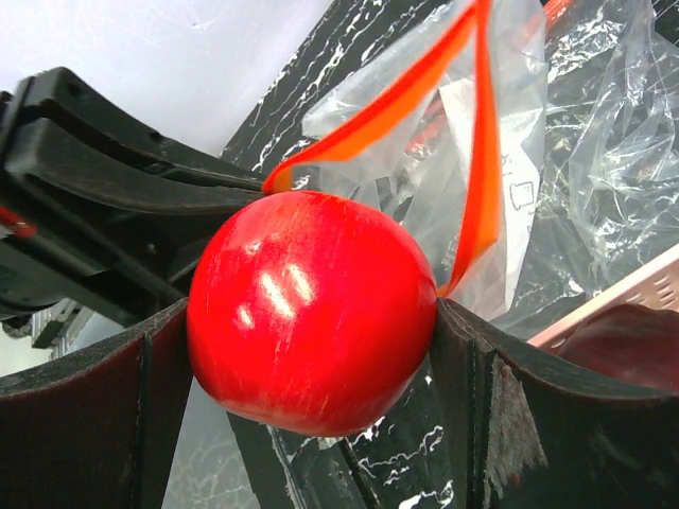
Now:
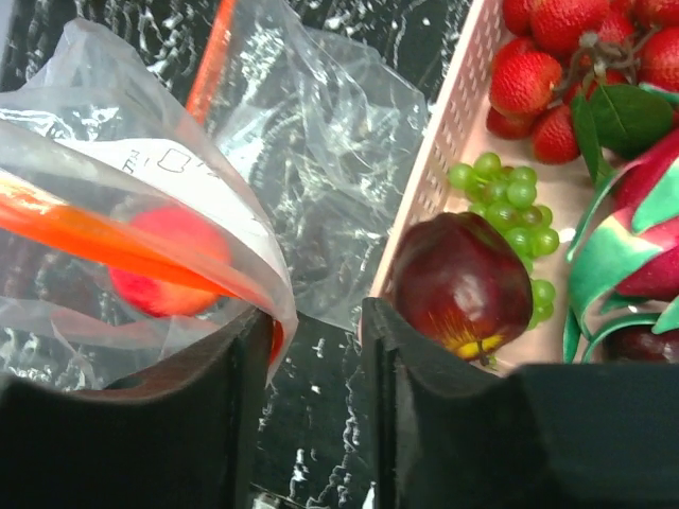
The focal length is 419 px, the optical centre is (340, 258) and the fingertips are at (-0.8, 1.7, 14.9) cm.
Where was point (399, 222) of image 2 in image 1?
[614, 291]
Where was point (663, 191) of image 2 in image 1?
out of view
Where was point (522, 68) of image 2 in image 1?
out of view
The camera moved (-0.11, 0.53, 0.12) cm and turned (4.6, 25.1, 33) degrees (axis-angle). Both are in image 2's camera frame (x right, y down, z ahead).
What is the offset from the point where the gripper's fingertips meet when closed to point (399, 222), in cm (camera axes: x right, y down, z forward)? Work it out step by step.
Same point in image 1: (614, 291)
Lens distortion: small, but the parallax is too slight for a reliable depth
Depth by eye ≈ 25.0 cm
Right of the camera = (x − centre x) × depth ÷ focal length = (399 − 340) × 25.0 ÷ 419 = 3.5 cm
Down from the camera = (y − centre y) × depth ÷ focal length = (222 − 258) × 25.0 ÷ 419 = -2.1 cm
From the fingertips = (right, down, depth) − fingertips = (3.5, -2.1, 25.0) − (-0.8, 1.7, 14.9) = (4.3, -3.8, 10.1) cm
Between the fingers? no
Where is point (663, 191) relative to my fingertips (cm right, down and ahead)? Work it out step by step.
Same point in image 1: out of view, so can't triangulate
Depth by eye ≈ 19.7 cm
Right of the camera ≈ 15.4 cm
Down from the camera ≈ -3.2 cm
From the fingertips = (right, down, depth) − fingertips = (15.4, -3.2, 19.7) − (-0.8, 1.7, 14.9) = (16.2, -4.9, 4.8) cm
Between the fingers? no
